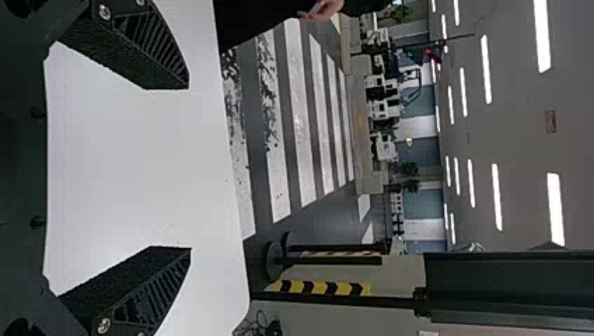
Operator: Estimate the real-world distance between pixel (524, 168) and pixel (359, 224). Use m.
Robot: 3.29 m
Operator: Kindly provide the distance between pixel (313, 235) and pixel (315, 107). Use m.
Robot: 1.73 m
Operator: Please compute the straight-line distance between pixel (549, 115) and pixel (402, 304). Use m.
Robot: 3.32 m
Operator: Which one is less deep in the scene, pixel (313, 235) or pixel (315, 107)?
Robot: pixel (313, 235)
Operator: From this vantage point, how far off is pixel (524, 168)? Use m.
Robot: 4.29 m
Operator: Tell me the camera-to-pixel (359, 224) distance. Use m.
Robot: 6.66 m
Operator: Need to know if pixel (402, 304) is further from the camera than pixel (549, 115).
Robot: nope
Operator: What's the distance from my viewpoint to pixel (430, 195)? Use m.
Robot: 13.53 m
